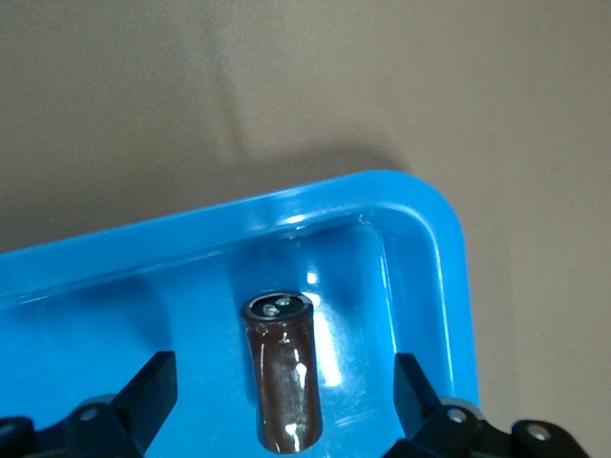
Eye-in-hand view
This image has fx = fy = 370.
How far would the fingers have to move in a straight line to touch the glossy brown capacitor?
0.8 in
